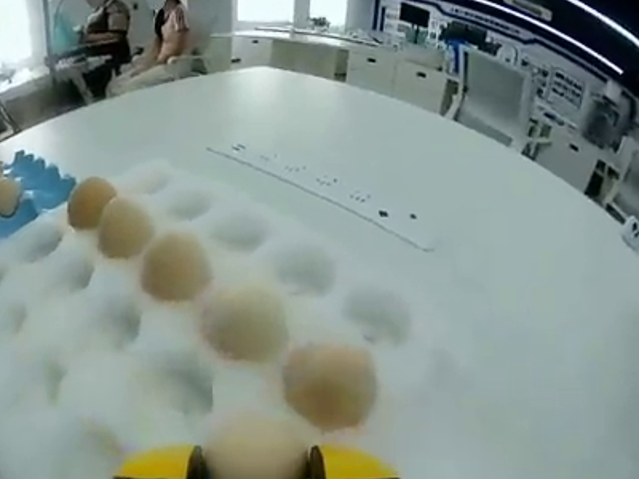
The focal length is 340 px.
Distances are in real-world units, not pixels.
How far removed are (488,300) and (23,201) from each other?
405 mm

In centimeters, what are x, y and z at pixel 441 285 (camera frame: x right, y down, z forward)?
(9.8, 3.3, 25.3)

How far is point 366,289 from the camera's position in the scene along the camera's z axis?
0.631 feet

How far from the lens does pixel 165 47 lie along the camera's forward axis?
1.783 meters

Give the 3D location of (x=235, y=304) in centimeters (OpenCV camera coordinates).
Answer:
(-3.8, 3.0, 15.0)

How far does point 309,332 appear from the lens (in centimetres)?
15.3

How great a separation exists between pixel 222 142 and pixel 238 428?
0.376 meters

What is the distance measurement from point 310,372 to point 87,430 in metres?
0.099

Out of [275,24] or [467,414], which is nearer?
[467,414]

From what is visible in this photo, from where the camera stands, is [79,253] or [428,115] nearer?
[79,253]

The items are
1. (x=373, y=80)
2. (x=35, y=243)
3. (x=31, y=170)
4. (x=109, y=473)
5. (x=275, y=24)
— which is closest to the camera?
(x=109, y=473)

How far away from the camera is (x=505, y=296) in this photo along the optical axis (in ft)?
0.847

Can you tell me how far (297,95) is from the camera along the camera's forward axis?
26.35 inches

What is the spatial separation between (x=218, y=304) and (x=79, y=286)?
0.294 ft

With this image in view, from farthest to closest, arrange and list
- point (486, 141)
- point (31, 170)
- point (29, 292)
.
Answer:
1. point (486, 141)
2. point (31, 170)
3. point (29, 292)

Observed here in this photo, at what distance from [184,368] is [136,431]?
37mm

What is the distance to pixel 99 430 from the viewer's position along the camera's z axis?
9.8cm

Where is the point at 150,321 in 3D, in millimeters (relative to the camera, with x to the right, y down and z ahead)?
(-82, 39, 147)

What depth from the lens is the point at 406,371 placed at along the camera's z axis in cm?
16.1

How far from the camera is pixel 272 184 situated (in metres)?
0.334

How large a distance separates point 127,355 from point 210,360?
0.041m

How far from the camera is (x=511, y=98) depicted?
1373 millimetres

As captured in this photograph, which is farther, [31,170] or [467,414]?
[31,170]
